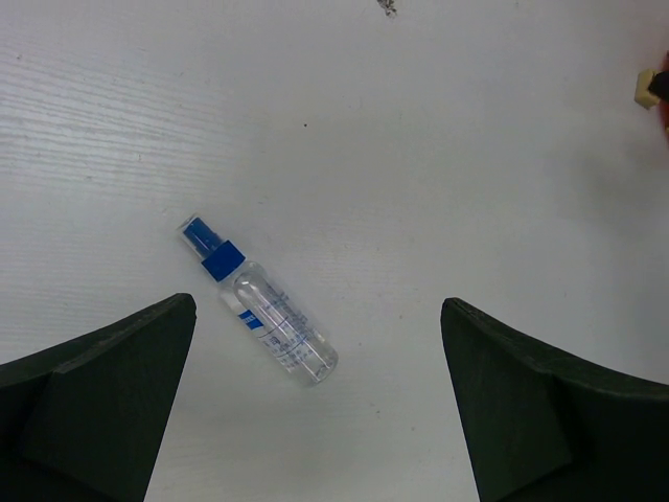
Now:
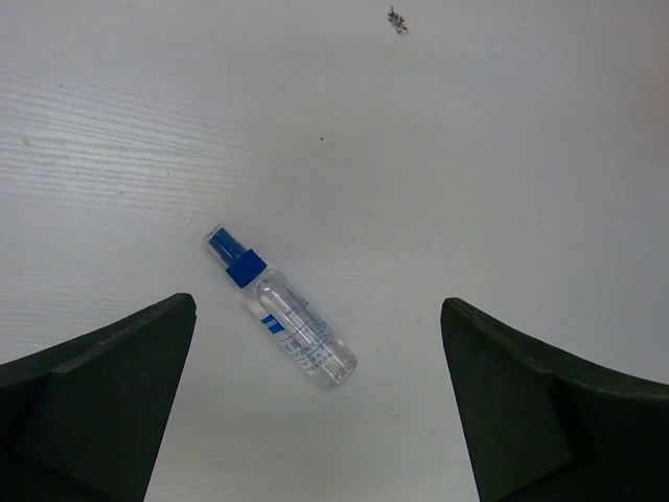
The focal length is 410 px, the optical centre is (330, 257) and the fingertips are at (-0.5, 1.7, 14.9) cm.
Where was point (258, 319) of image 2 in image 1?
[236, 314]
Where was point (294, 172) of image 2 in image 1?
[275, 159]
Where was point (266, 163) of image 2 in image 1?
[245, 149]
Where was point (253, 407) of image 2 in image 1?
[230, 405]
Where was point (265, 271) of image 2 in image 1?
[243, 264]
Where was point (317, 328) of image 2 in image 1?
[297, 324]
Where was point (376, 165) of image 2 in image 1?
[362, 154]
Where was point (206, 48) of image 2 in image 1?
[183, 23]
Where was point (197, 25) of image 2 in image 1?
out of view
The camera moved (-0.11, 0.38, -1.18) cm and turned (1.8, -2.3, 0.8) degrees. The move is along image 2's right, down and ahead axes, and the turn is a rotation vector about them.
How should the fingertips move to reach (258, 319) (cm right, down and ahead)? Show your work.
Match in image 1: (236, 314)
Lens distortion: small
Without the rotation = (236, 314) rotated by (-1.8, 2.3, -0.8) degrees = (254, 328)
Parallax in y = 328 - 319 = 9 px, too small to triangulate
Estimated depth ~ 28.0 cm
Right of the camera = (x - centre x) * depth / focal length = (258 - 330) * 28.0 / 410 = -4.9 cm
Down from the camera = (y - centre y) * depth / focal length = (319 - 257) * 28.0 / 410 = 4.2 cm
Offset = (right, down, depth) - fingertips = (-4.9, 4.2, 28.0) - (-0.5, 1.7, 14.9) = (-4.4, 2.5, 13.1) cm
Is that point where the fingertips would close? no
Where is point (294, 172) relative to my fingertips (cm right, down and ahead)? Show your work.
Match in image 1: (275, 159)
Lens distortion: small
Without the rotation = (275, 159) rotated by (-1.8, 2.3, -0.8) degrees = (291, 174)
Parallax in x = 291 - 294 = -3 px, too small to triangulate
Estimated depth ~ 29.4 cm
Right of the camera = (x - centre x) * depth / focal length = (294 - 330) * 29.4 / 410 = -2.6 cm
Down from the camera = (y - centre y) * depth / focal length = (172 - 257) * 29.4 / 410 = -6.1 cm
Offset = (right, down, depth) - fingertips = (-2.6, -6.1, 29.4) - (-0.5, 1.7, 14.9) = (-2.1, -7.8, 14.5) cm
Is that point where the fingertips would close? no
